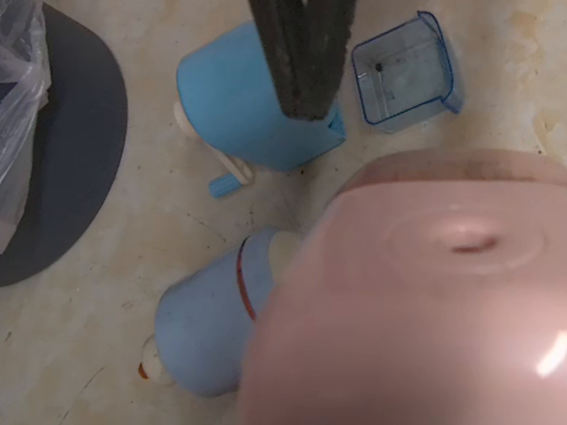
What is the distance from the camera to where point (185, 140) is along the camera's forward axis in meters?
0.41

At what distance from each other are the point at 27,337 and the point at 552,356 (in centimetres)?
44.5

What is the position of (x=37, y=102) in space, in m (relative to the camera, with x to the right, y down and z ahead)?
(-0.127, -0.061, 0.349)

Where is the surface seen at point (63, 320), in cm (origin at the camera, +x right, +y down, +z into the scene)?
(-13.4, 6.2, 43.5)

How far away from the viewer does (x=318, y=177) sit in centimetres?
34.8

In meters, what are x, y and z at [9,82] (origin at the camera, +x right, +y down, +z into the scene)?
(-0.137, -0.069, 0.341)

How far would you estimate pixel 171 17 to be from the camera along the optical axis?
17.04 inches

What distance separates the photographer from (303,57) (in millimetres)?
110

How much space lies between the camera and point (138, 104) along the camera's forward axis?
17.13 inches

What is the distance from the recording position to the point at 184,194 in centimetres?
40.1

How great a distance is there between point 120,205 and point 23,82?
0.11 m

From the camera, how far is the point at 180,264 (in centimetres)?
39.3

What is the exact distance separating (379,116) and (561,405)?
0.29m

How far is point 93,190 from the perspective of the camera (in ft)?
1.39

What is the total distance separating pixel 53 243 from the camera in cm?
42.9
